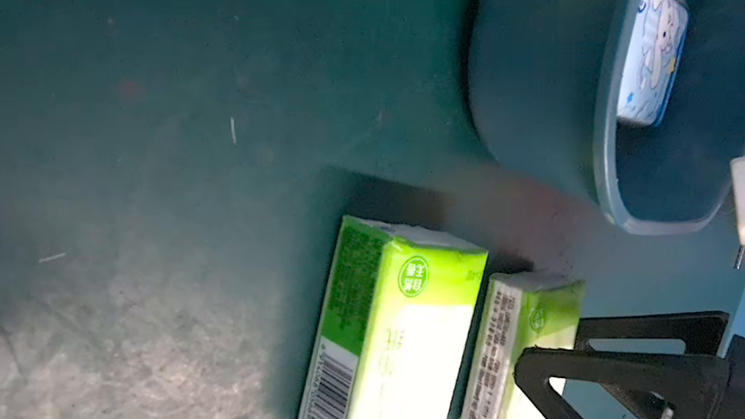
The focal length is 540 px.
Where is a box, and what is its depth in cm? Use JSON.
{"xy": [404, 281], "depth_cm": 16.5}
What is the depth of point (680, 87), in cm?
27.5
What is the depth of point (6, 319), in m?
0.114
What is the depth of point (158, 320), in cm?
13.9
